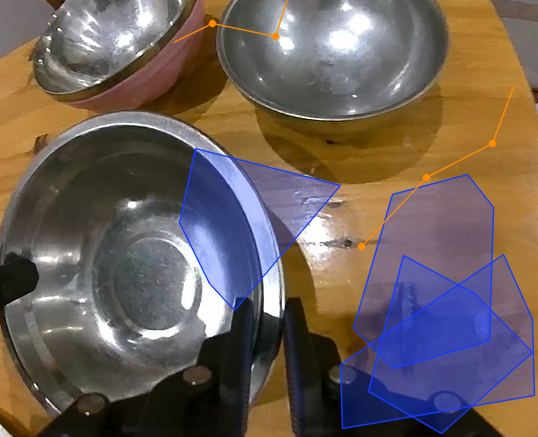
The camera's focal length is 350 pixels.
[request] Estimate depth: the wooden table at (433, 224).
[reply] I'd estimate 16 cm.
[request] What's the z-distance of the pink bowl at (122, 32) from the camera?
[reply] Close to 19 cm.
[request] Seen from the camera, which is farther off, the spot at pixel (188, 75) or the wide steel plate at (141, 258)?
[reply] The spot at pixel (188, 75) is further away.
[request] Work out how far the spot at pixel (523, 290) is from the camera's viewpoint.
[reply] 14 cm.
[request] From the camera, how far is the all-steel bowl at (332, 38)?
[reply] Looks like 16 cm.
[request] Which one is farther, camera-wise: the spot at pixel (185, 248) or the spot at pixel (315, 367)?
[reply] That's the spot at pixel (185, 248).
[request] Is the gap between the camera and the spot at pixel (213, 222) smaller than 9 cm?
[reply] nope
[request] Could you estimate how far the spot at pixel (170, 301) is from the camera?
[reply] Roughly 17 cm.
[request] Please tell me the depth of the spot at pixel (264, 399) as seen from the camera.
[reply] That's 16 cm.
